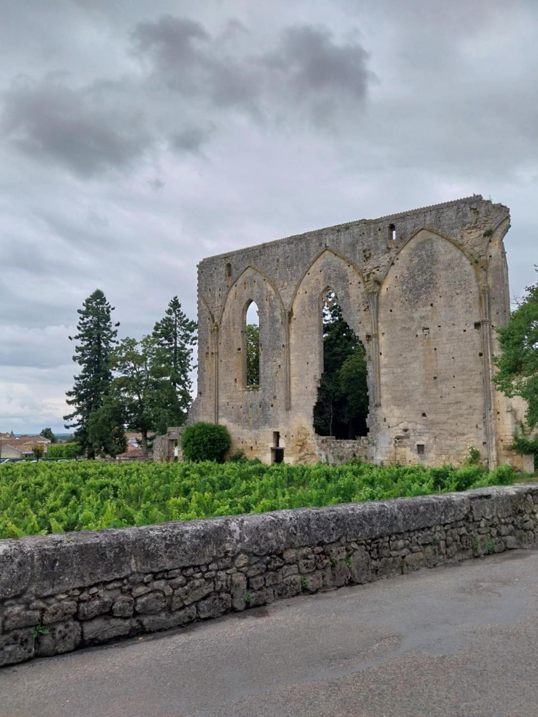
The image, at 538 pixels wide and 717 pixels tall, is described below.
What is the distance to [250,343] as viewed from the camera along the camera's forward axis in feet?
125

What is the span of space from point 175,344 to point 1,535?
4239 cm

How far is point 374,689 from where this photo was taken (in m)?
3.30

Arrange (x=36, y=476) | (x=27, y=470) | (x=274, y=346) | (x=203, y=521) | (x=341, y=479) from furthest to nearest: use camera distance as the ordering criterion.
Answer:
(x=274, y=346), (x=27, y=470), (x=36, y=476), (x=341, y=479), (x=203, y=521)

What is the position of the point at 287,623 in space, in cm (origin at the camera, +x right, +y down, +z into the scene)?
(15, 206, 446)

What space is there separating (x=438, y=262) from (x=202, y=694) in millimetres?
20321

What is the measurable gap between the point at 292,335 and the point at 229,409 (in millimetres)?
4774

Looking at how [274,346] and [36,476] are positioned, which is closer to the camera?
[36,476]

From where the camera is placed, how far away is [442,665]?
3611 millimetres

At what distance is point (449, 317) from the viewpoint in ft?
69.5

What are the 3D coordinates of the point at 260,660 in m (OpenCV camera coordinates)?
(-0.06, 1.98, 3.77)

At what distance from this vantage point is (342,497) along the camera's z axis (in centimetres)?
1009

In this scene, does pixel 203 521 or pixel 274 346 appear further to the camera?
pixel 274 346

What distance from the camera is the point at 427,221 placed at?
2205cm

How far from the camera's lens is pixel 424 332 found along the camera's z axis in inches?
854

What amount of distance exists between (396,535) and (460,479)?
5798mm

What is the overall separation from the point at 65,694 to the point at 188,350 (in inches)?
1806

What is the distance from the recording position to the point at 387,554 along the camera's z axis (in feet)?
19.2

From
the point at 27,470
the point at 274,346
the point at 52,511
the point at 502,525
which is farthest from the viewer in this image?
the point at 274,346

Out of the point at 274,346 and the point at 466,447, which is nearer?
the point at 466,447

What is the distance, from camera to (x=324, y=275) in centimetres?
2472

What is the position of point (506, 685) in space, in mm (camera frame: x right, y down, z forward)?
(1378, 1893, 3338)

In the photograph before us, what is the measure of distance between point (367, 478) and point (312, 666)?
9.73 metres
